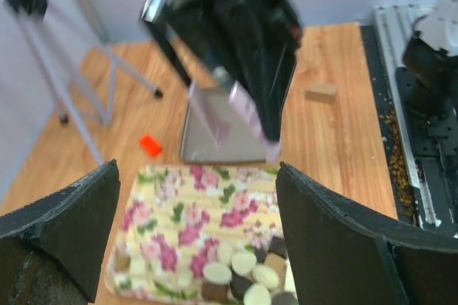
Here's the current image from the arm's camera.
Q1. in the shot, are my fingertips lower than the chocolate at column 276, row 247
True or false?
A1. false

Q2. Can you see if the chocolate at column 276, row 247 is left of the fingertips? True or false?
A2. false

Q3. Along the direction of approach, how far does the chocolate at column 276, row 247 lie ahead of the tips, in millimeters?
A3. 72

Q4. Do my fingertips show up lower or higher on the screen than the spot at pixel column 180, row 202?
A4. higher

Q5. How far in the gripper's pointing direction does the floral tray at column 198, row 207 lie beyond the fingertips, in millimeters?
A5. 150

